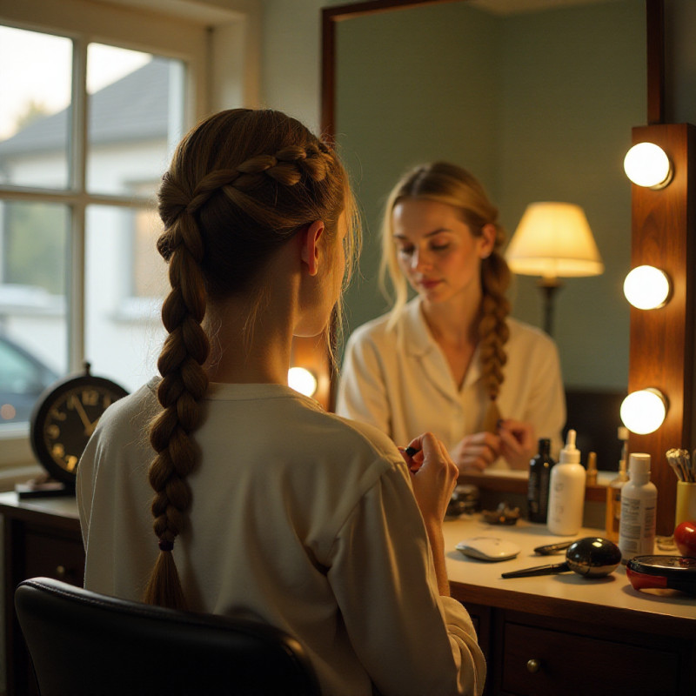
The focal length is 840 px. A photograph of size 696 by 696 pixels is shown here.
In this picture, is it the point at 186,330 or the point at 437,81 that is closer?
the point at 186,330

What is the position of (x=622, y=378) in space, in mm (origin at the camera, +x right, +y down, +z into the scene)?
(530, 60, 1620)

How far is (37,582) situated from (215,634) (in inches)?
8.8

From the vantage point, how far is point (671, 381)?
153cm

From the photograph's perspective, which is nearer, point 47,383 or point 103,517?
point 103,517

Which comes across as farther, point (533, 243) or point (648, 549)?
point (533, 243)

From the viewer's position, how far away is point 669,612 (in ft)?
3.78

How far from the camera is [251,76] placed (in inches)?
84.8

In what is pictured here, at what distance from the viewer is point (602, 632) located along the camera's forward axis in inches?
47.4

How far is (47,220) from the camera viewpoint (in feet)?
6.64

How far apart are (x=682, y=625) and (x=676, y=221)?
2.42ft

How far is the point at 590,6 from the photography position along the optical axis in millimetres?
1668

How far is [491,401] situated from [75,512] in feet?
2.88

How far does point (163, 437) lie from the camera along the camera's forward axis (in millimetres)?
844

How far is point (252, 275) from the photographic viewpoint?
2.88 feet

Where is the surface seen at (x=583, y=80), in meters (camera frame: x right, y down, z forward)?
(0.47, -0.54, 1.68)

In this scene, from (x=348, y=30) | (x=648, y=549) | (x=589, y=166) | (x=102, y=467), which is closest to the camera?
(x=102, y=467)

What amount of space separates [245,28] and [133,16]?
0.28 m

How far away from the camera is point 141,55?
2.15 meters

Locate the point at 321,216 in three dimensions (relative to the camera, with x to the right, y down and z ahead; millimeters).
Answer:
(-29, -145, 926)

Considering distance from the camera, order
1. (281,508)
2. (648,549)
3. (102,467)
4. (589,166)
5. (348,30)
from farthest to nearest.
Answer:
1. (348,30)
2. (589,166)
3. (648,549)
4. (102,467)
5. (281,508)

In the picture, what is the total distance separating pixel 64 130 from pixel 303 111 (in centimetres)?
58

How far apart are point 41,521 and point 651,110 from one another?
141 centimetres
